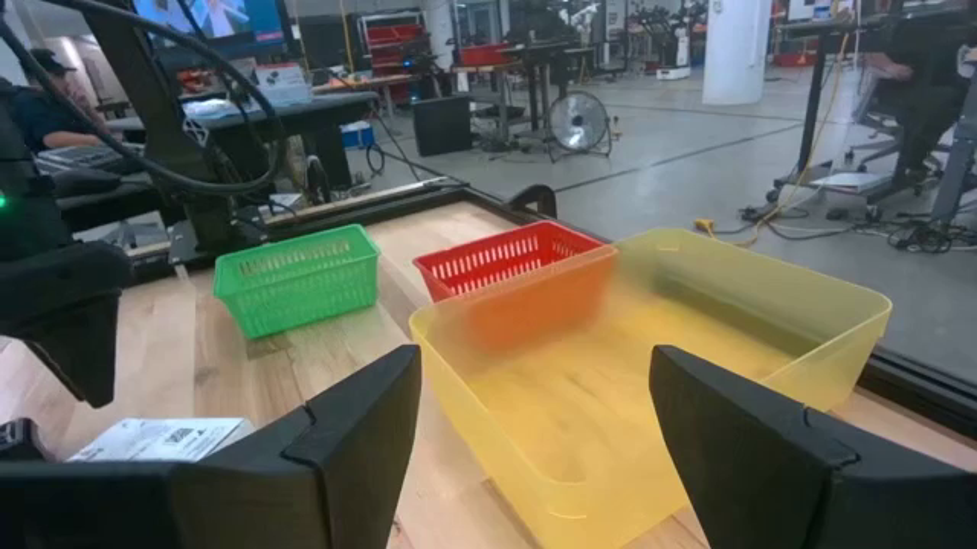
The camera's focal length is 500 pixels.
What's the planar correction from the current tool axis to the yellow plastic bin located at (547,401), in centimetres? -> 2.9cm right, 14.7cm down
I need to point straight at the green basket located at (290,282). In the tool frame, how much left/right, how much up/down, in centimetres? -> 19.7cm left, 11.0cm down
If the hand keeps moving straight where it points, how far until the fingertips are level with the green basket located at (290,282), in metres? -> approx. 0.332m
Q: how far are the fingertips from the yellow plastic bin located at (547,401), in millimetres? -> approx. 248mm
